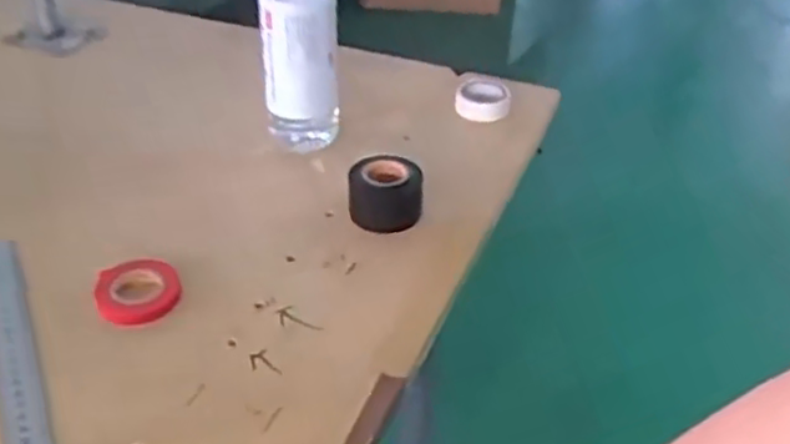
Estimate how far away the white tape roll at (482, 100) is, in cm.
83.2
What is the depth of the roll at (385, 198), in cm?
67.1
